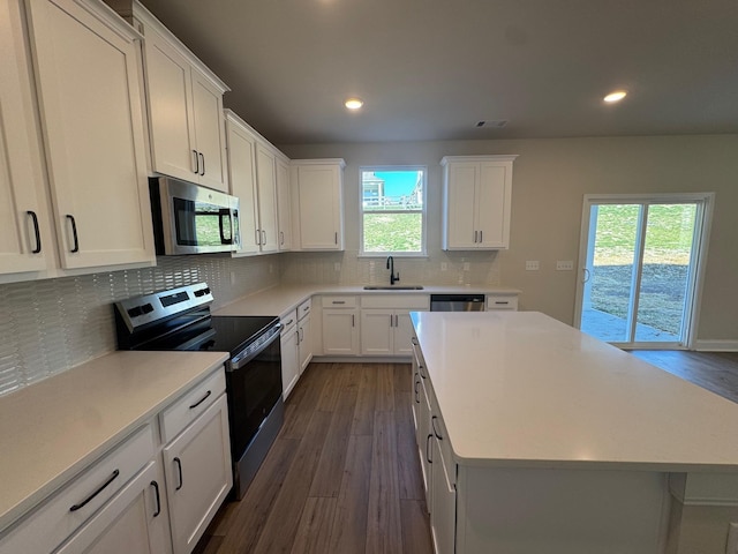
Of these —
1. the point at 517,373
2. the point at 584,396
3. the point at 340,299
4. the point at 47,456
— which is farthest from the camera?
the point at 340,299

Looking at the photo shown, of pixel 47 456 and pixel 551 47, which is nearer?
pixel 47 456

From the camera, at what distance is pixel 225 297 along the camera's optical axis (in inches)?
108

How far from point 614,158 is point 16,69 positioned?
5205mm

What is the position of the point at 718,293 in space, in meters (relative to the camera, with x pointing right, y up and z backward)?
(4.61, -0.22, -3.94)

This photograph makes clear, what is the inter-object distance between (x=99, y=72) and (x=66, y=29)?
0.15 meters

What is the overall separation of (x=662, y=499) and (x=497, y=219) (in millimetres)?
3203

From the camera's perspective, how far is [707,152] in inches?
148

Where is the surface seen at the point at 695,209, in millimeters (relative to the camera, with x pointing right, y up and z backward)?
(4284, 884, -3914)

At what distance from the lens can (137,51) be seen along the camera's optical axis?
1.41 metres

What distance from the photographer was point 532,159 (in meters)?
3.87

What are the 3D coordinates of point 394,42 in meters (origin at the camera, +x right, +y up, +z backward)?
(0.17, 1.52, -1.93)

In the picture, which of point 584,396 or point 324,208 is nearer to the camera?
point 584,396

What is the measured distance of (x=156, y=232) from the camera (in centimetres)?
153

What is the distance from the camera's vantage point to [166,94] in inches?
61.9

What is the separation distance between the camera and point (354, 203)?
407 cm

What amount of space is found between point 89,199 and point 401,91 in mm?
2341

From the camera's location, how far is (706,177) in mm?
3799

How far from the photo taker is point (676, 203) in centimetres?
391

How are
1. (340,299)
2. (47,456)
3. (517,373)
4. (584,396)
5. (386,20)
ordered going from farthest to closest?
(340,299), (386,20), (517,373), (584,396), (47,456)

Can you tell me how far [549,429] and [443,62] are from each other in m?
2.37

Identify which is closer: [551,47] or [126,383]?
[126,383]

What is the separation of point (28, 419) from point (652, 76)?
421 centimetres
